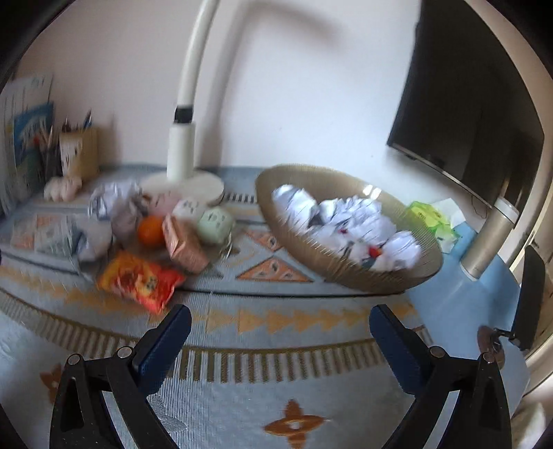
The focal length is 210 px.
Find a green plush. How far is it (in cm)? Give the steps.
Position in the image: (215, 226)
Endpoints: (200, 217), (229, 235)
Apparent size = √((229 − 200)² + (235 − 217)²) = 34 px
True size ≈ 4.0 cm
Depth = focal length × true size / apparent size = 210 × 4.0 / 34 = 24.7 cm
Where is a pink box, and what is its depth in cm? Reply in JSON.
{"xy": [181, 247], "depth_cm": 17.9}
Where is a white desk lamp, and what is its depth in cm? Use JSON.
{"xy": [181, 138], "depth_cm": 28.4}
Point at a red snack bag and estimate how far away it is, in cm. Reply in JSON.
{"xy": [138, 280], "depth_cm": 15.3}
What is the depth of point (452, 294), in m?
0.28
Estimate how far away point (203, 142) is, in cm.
36.7
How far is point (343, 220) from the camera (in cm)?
29.4
